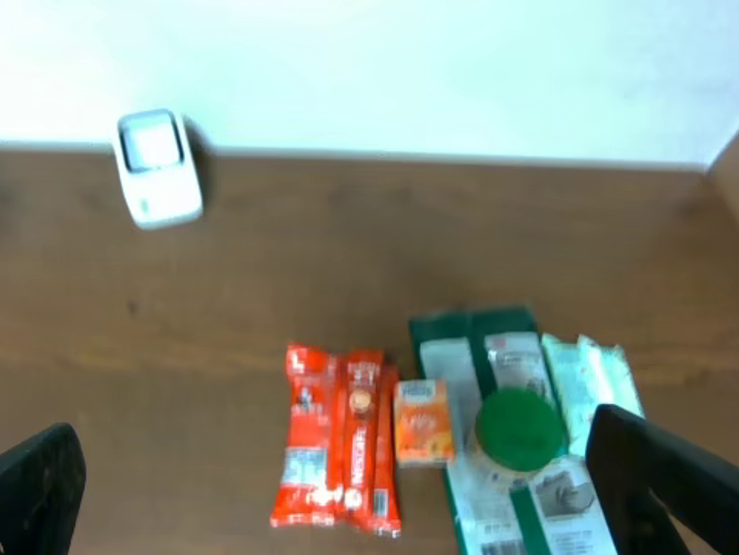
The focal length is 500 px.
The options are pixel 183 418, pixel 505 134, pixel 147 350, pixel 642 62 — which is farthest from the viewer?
pixel 505 134

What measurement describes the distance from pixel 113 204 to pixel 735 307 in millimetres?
784

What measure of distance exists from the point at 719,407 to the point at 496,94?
1.433 ft

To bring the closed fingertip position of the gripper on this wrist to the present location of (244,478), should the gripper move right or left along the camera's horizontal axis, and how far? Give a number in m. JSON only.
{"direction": "left", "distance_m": 0.108}

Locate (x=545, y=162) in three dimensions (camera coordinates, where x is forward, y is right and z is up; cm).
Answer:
(76.2, 25.8, 16.9)

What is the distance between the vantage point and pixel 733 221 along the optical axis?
0.721 meters

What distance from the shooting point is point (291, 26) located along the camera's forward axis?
0.577 meters

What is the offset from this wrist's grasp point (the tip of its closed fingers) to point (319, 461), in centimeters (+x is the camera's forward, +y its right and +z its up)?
(34.3, -3.6, -12.7)

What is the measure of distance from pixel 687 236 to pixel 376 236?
413mm

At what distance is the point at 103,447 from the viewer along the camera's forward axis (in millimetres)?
454

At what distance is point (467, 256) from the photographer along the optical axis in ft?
2.096

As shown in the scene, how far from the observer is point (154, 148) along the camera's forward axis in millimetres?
595

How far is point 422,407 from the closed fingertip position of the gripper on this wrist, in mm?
399

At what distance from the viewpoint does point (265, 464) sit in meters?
0.463

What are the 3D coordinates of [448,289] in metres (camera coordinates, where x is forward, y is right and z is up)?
(0.606, 0.093, -0.014)

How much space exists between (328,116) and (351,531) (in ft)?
1.662

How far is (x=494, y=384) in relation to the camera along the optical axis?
1.710 feet

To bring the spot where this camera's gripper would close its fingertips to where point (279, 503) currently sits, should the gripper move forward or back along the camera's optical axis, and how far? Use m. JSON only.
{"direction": "forward", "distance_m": 0.339}

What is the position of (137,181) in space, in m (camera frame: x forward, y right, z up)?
(0.577, -0.279, 0.116)

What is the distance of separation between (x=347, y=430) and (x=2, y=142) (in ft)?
2.170

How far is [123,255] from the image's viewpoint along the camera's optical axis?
23.13 inches

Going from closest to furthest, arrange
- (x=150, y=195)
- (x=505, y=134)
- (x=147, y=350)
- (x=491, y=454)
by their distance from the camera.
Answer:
(x=491, y=454) → (x=147, y=350) → (x=150, y=195) → (x=505, y=134)

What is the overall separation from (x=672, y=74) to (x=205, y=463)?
0.708m

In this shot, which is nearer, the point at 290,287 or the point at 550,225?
the point at 290,287

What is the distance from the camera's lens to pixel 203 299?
56.2 cm

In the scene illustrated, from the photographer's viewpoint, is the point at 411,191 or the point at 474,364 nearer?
the point at 474,364

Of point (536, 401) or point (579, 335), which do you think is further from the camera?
point (579, 335)
